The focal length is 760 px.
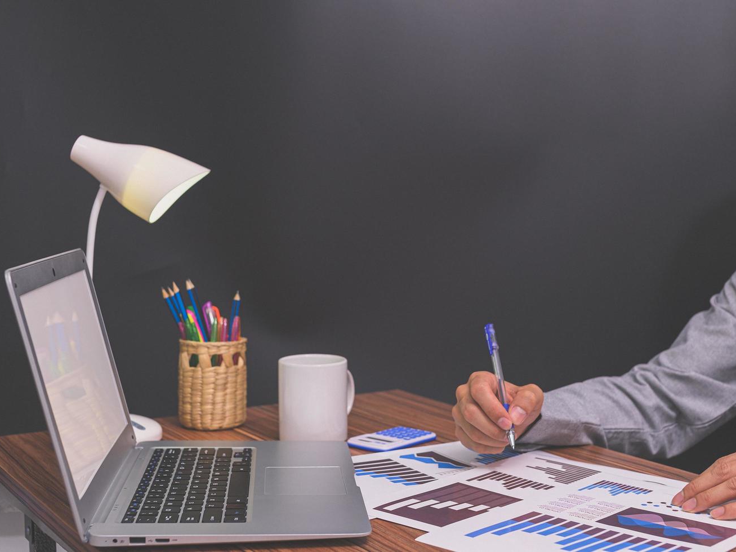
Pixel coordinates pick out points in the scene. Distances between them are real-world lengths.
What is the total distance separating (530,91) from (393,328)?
23.2 inches

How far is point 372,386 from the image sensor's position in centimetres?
163

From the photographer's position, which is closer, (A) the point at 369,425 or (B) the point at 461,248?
(A) the point at 369,425

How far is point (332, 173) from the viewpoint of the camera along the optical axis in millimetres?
1563

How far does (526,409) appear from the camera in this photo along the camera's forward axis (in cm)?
93

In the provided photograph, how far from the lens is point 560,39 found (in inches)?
63.2

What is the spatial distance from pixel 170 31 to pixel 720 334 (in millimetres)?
1125

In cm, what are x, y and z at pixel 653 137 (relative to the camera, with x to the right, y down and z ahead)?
(62, -30, 164)

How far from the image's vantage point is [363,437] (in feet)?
3.47

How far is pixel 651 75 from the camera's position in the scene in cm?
162

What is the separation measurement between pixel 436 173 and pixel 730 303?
635mm

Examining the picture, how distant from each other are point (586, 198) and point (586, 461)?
0.84 metres

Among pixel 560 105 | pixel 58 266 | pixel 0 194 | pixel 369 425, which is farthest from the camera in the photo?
pixel 560 105

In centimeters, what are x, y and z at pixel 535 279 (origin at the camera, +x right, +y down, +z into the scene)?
(37, 1, 168)

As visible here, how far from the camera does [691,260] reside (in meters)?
1.64

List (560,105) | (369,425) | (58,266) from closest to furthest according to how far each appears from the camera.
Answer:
(58,266)
(369,425)
(560,105)

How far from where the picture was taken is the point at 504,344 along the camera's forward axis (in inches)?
66.1

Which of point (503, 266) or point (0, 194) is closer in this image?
point (0, 194)

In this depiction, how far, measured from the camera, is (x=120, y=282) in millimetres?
1452

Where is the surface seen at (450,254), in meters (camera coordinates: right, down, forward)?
(0.18, -0.05, 1.64)

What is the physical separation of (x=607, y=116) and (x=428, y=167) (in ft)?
1.35

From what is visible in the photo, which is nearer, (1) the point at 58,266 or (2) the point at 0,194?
(1) the point at 58,266

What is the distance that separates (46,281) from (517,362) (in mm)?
1144
